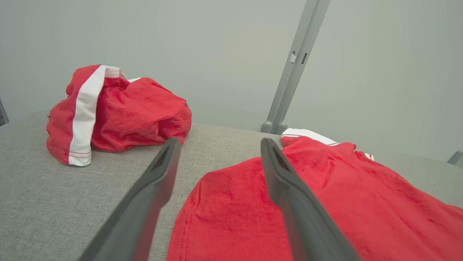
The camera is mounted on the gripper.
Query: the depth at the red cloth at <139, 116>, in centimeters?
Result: Depth: 27.7 centimeters.
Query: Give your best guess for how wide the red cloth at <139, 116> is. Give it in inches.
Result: 4.8 inches, roughly.
